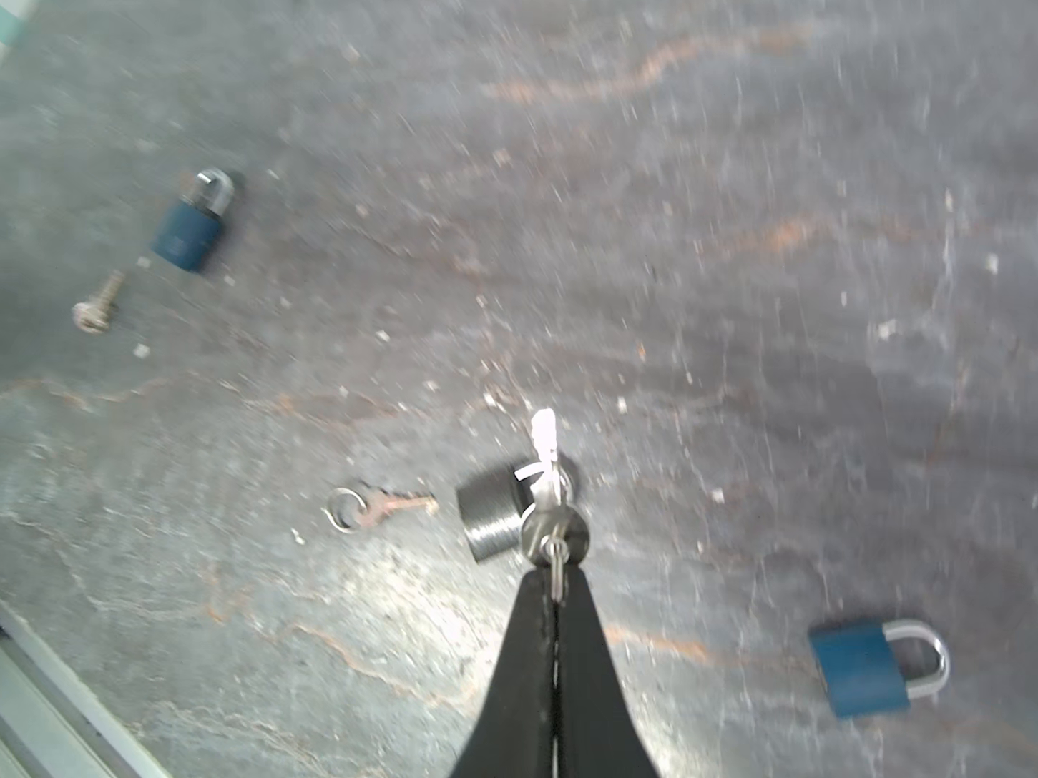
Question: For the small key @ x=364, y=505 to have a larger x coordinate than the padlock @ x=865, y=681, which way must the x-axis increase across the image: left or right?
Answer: Left

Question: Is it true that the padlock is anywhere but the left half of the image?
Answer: Yes

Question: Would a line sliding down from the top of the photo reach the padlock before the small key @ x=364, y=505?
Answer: No

